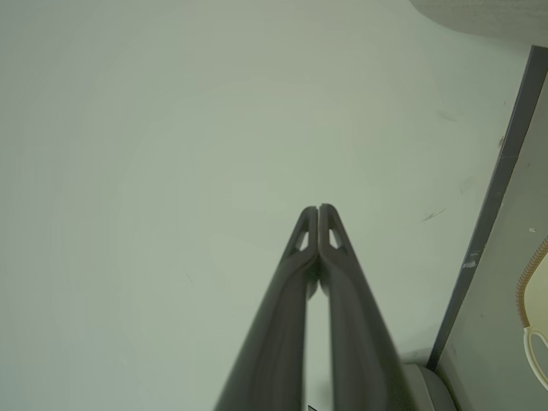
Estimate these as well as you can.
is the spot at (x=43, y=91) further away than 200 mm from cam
Yes.
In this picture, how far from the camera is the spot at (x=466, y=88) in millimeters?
469
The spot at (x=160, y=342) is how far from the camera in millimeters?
937
